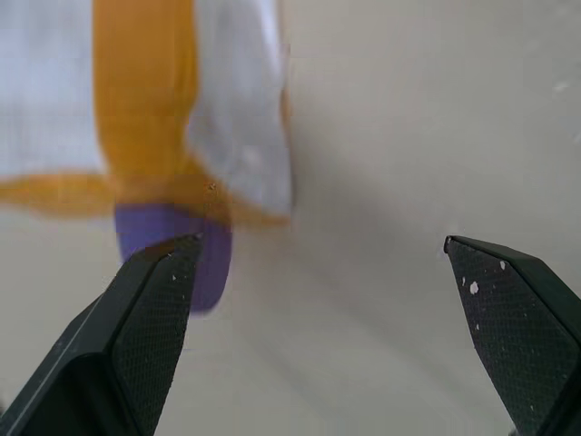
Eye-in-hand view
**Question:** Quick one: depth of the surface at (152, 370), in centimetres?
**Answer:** 6.9 cm

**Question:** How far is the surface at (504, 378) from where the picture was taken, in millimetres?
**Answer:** 75 mm

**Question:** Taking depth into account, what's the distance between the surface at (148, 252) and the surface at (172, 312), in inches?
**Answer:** 0.6 in

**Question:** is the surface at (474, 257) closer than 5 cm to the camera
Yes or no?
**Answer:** no

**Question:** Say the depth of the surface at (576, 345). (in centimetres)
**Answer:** 5.8 cm

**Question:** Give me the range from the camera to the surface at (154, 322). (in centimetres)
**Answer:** 7.0 cm

